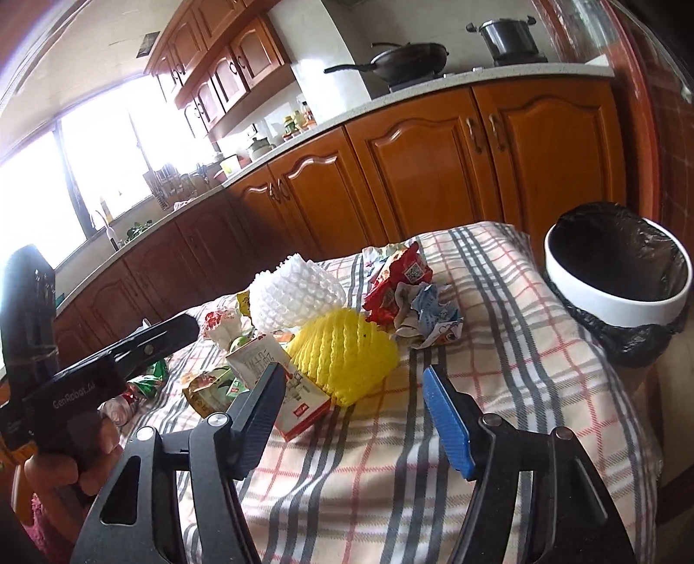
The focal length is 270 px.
Q1. The spot at (188, 409) is less than 170 millimeters from camera, true? Answer in JSON.
A1. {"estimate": false}

Q2. how about the spot at (456, 149), is it farther than 1000 millimeters from the camera
Answer in JSON.
A2. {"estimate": false}

Q3. Say which is more distant from the camera: the spot at (456, 321) or the spot at (240, 185). Answer in JSON.
A3. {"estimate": "spot at (240, 185)"}

Q4. The spot at (174, 389) — depth? [millimeters] Answer in JSON.
A4. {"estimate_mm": 305}

Q5. Depth reading at the spot at (492, 102)? [millimeters] Answer in JSON.
A5. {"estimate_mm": 486}

Q6. Camera distance of the spot at (275, 374)? [millimeters] Answer in JSON.
A6. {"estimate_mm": 101}

Q7. What's the 3D distance the spot at (492, 102) to the spot at (456, 149)? [millimeters] Answer in JSON.
A7. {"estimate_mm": 185}

Q8. how far is it the spot at (174, 389) to the spot at (275, 374)
[millimeters] Answer in JSON.
A8. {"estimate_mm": 320}

